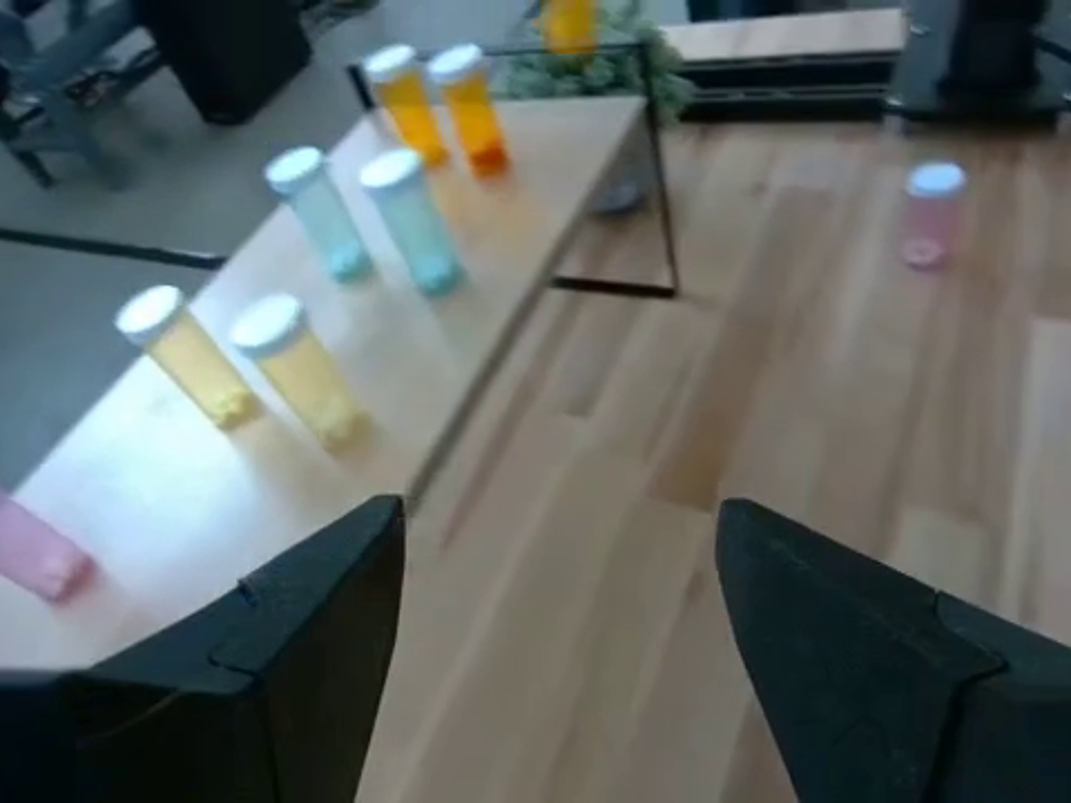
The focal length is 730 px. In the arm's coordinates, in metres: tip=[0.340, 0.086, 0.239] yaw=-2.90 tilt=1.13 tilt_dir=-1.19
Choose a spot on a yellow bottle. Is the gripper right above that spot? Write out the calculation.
Yellow bottle: pixel (456, 68)
Where the gripper would land: below the picture
Gap right in the picture ≈ -0.047 m
Gap up in the picture ≈ 0.301 m
Picture right, in the arm's axes = (cos(yaw), sin(yaw)) = (cos(-2.90), sin(-2.90)) = (-0.971, -0.239)
Picture up, in the arm's axes = (-sin(yaw), cos(yaw)) = (0.239, -0.971)
Move = gap right × picture right + gap up × picture up = -0.047 × (-0.971, -0.239) + 0.301 × (0.239, -0.971) = (0.118, -0.281) m
Goal = tip + move = (0.340, 0.086) + (0.118, -0.281) = (0.458, -0.195) m
Distance to move = √(0.118² + (-0.281)²) = 0.305 m
Lined up (within 0.02 m)? 0.305 ≥ 0.02, so no
